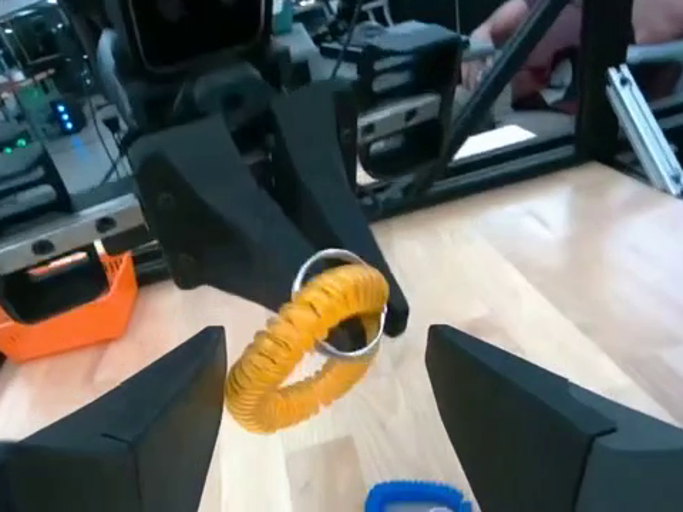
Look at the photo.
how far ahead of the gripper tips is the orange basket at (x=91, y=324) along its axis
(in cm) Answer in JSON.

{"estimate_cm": 32.4}

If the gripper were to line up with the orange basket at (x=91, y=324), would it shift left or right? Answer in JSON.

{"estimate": "left"}

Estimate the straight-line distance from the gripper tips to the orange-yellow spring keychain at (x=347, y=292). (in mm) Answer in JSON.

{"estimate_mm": 18}

